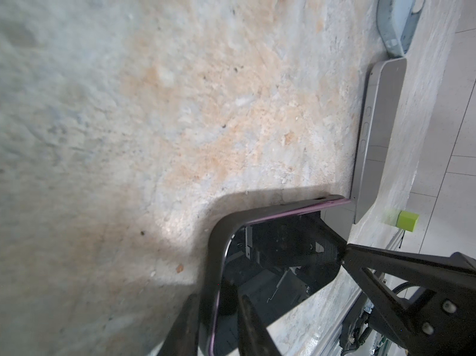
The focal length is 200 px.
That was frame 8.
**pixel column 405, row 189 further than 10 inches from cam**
yep

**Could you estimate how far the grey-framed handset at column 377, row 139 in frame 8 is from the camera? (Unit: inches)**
8.2

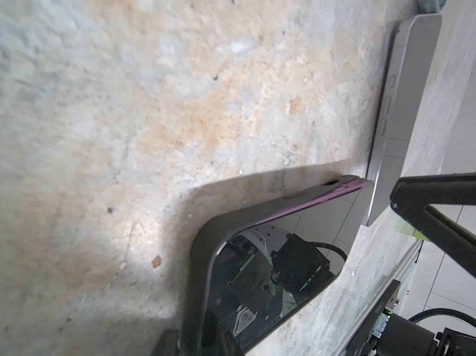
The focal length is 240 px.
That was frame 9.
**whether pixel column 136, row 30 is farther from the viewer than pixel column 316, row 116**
nope

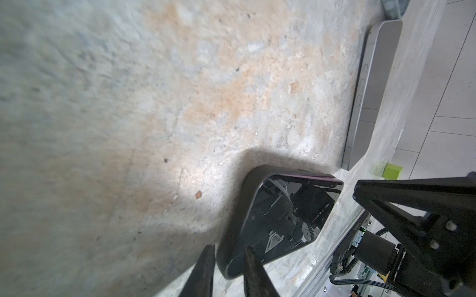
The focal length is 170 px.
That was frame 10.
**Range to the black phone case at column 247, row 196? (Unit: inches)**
3.8

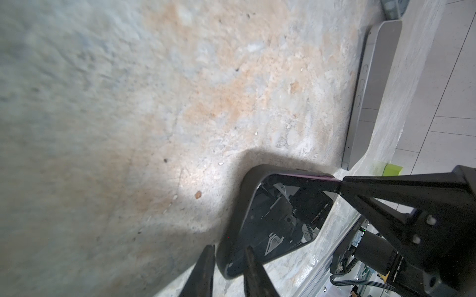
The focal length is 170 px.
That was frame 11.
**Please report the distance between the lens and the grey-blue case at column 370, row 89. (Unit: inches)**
6.9

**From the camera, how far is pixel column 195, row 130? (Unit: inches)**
2.9

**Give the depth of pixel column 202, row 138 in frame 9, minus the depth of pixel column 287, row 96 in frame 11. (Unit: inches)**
-1.0

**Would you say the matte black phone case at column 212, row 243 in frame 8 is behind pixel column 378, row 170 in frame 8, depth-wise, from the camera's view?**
nope

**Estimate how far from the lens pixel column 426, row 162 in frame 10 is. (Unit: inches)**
18.6

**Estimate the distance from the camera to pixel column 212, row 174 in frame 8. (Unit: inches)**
3.4

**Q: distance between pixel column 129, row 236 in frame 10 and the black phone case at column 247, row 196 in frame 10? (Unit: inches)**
2.3

